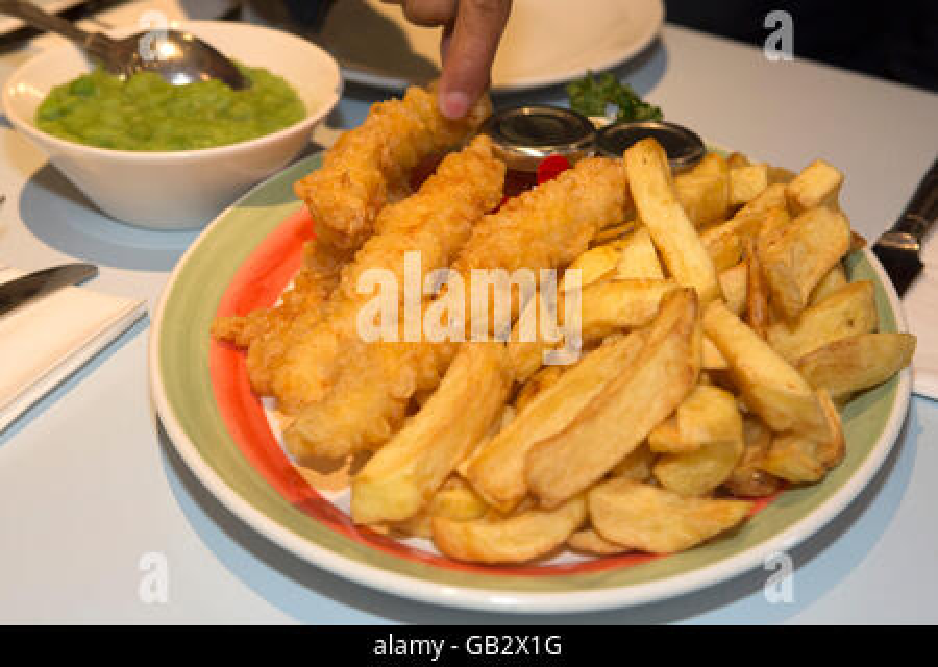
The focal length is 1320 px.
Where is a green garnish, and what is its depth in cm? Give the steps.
Position in the image: (609, 96)
Edges: (568, 88), (663, 115)
Size in the image = √((663 − 568)² + (115 − 88)²) = 99 px
Actual size ≈ 5.0 cm
Depth = focal length × actual size / size in the image = 1320 × 5.0 / 99 = 66.7 cm
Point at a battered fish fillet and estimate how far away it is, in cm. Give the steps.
Position in the image: (424, 363)
Edges: (294, 455), (620, 163)
Size in the image = √((620 − 294)² + (455 − 163)²) = 438 px
Actual size ≈ 16.0 cm
Depth = focal length × actual size / size in the image = 1320 × 16.0 / 438 = 48.2 cm
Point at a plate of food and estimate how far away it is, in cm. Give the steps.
Position in the image: (551, 413)
Edges: (151, 357), (907, 376)
Size in the image = √((907 − 151)² + (376 − 357)²) = 756 px
Actual size ≈ 26.1 cm
Depth = focal length × actual size / size in the image = 1320 × 26.1 / 756 = 45.6 cm
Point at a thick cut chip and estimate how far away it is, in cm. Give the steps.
Position in the image: (622, 407)
Edges: (540, 499), (699, 317)
Size in the image = √((699 − 540)² + (499 − 317)²) = 242 px
Actual size ≈ 7.6 cm
Depth = focal length × actual size / size in the image = 1320 × 7.6 / 242 = 41.5 cm
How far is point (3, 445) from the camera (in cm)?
48.6
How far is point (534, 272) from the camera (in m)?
0.491
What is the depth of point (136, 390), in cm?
51.5
